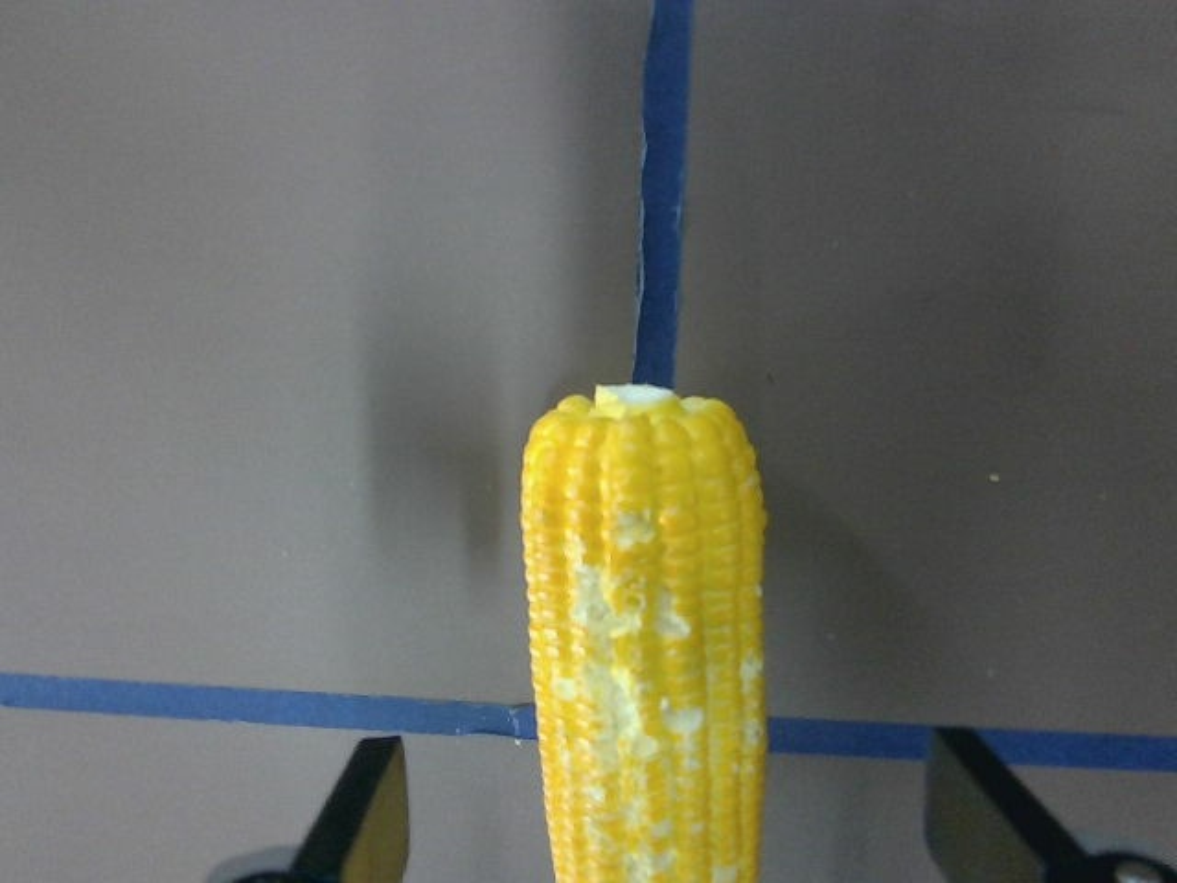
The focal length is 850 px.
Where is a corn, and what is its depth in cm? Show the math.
Location: (642, 626)
Opposite edges: (530, 634), (762, 634)
Span in the image = 762 - 530 = 232 px
Physical span ≈ 4.8 cm
Depth = focal length × physical span / span in the image = 850 × 4.8 / 232 = 17.6 cm
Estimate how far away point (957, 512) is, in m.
0.21
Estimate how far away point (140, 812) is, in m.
0.23
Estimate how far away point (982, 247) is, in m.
0.19
